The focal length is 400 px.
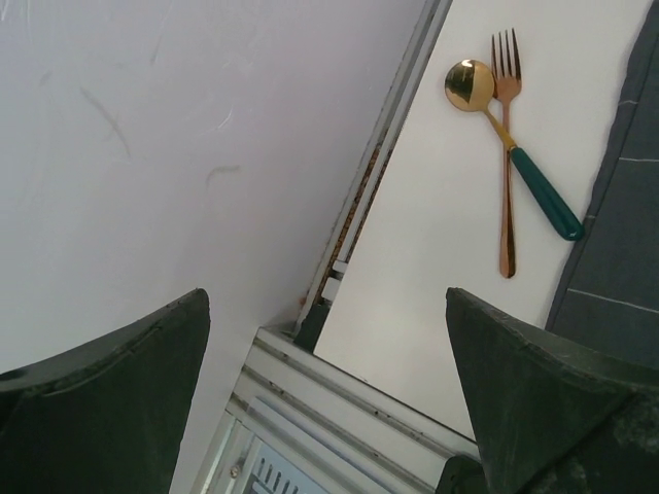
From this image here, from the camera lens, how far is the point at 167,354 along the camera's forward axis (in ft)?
0.361

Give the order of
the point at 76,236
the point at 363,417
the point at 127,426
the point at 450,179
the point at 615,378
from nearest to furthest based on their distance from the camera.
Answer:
the point at 615,378 → the point at 127,426 → the point at 76,236 → the point at 363,417 → the point at 450,179

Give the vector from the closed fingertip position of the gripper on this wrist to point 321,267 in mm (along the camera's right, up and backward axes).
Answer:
(-10, -3, -298)

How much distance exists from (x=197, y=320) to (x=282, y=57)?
28.6 cm

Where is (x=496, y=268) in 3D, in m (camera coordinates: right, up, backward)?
(0.125, -0.015, -0.305)

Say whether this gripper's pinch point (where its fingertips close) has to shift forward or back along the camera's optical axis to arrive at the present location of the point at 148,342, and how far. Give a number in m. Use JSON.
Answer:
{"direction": "back", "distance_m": 0.050}

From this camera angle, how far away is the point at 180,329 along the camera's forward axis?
11.9 cm

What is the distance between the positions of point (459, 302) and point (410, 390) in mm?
202

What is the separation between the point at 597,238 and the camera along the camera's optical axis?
271 mm

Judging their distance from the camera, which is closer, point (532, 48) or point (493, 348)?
point (493, 348)

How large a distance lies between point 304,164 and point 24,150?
0.751 ft

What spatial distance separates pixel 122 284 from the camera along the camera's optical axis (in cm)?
29.2

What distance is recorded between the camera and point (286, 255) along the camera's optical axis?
1.357 ft

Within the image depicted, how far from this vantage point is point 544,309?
0.916ft

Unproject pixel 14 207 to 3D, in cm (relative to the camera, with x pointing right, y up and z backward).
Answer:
(-18.6, 2.4, -23.2)

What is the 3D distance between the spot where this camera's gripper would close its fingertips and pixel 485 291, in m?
0.196

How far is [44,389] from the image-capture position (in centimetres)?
6.4

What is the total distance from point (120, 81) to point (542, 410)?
0.288 metres

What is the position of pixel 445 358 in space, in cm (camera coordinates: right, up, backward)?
(8.6, -8.5, -30.6)

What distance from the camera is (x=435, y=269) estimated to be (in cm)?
33.1

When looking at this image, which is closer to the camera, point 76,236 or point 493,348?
point 493,348

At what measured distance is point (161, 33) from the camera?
10.54 inches

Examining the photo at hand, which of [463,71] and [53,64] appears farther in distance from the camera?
[463,71]

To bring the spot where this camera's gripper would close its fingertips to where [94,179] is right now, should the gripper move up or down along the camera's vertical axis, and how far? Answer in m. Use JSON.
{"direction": "up", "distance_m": 0.063}

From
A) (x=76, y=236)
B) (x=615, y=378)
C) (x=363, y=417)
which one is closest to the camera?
(x=615, y=378)

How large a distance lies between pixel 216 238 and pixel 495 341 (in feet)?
0.921

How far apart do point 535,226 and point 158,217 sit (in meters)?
0.283
